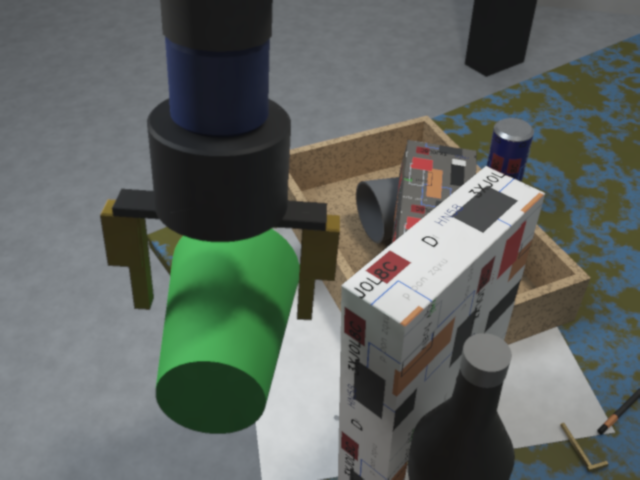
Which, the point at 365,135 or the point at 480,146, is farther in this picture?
the point at 480,146

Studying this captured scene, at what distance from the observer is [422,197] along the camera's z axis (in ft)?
2.669

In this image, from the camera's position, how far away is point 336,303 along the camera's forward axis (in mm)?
850

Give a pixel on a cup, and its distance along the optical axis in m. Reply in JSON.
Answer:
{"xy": [224, 330], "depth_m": 0.369}

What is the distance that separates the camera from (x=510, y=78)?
2937mm

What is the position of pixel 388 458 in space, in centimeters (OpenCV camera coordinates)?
(5.6, 17.9, 55.0)

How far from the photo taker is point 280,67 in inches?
119.16

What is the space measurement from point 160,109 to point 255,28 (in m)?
0.073

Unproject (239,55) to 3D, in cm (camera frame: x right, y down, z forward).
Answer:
(-3.5, -8.0, 29.1)

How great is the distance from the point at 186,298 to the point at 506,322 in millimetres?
355

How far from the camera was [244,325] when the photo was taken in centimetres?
37.6

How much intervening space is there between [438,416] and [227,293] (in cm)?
18.9

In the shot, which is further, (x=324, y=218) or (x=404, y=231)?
(x=404, y=231)

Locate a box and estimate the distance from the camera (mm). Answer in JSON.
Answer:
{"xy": [426, 317], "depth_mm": 459}

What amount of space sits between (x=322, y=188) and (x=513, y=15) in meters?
2.141

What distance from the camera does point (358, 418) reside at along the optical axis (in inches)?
21.67

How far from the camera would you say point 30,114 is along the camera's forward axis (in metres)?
2.754

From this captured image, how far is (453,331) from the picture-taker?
52.1 cm

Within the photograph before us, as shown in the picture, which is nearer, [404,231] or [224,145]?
[224,145]
